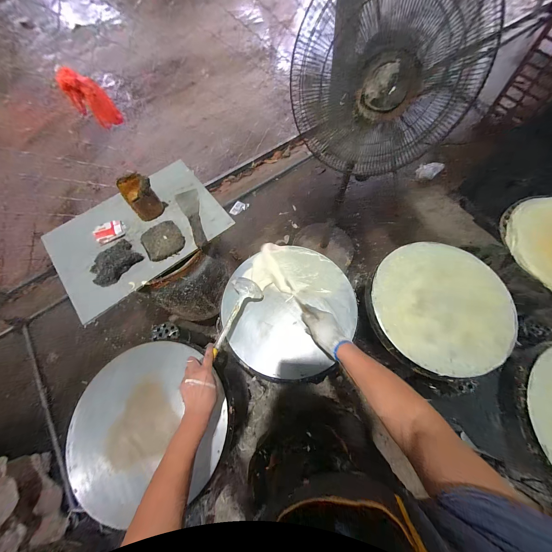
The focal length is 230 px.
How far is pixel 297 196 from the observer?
1876 mm

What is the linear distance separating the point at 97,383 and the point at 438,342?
0.915m

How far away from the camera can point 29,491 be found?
994 mm

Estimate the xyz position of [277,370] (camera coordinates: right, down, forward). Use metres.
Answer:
(0.004, 0.250, 0.622)

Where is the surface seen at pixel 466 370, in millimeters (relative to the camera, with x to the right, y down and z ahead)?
(497, 247, 607)

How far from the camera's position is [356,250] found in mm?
1628

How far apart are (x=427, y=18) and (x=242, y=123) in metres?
1.728

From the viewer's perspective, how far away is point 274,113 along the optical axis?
2048 mm

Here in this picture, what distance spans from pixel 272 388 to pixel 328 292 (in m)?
0.905

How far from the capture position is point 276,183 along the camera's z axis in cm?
193.2

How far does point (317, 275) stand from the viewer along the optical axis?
2.350ft

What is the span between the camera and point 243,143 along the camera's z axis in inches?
82.57

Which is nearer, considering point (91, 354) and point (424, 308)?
point (424, 308)

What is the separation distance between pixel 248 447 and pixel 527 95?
122.49 inches

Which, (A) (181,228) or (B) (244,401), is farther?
(B) (244,401)

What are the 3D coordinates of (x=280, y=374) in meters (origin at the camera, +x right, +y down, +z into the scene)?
(0.011, 0.260, 0.618)

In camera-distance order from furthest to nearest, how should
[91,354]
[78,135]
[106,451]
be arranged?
[78,135] → [91,354] → [106,451]

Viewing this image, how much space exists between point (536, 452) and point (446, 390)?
225 mm

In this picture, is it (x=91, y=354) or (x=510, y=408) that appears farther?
(x=91, y=354)

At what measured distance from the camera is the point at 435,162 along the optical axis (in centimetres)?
196.9

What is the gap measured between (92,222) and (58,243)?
101 mm

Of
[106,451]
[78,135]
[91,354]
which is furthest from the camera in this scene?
[78,135]

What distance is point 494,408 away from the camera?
701 millimetres
